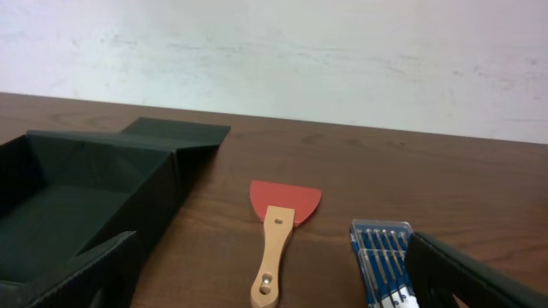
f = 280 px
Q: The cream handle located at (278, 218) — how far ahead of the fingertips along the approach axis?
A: About 19.4 centimeters.
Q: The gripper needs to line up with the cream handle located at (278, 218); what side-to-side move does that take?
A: 0.7 centimeters right.
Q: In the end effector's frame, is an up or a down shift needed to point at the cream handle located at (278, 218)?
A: Down.
